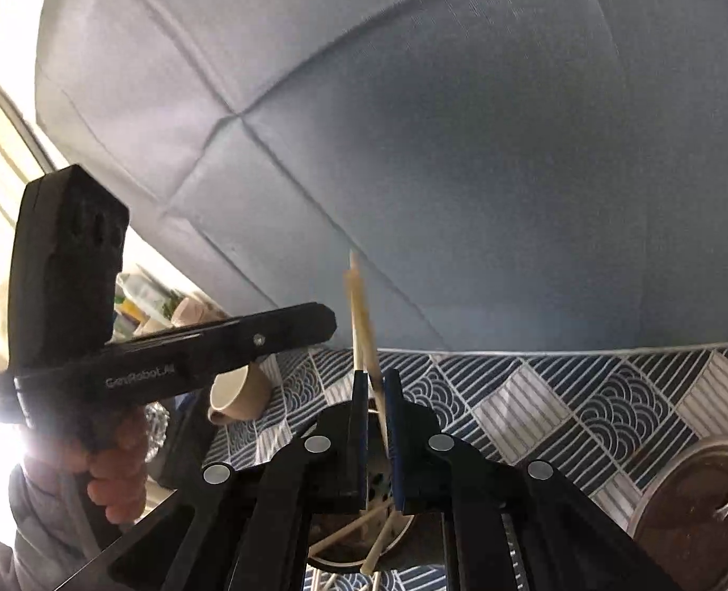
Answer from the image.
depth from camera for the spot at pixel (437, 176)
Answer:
roughly 171 millimetres
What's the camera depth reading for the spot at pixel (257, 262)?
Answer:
roughly 343 millimetres
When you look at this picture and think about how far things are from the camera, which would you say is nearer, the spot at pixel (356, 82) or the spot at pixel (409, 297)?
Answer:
the spot at pixel (356, 82)
